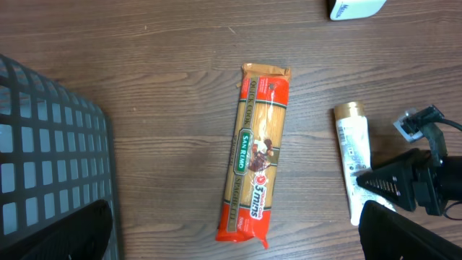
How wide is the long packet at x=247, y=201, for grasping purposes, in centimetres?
8.3 centimetres
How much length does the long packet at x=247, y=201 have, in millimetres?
312 millimetres
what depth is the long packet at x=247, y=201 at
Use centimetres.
39.4 centimetres
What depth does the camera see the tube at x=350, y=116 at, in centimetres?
39.0 centimetres
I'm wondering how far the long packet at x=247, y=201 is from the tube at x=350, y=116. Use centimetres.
22.3 centimetres
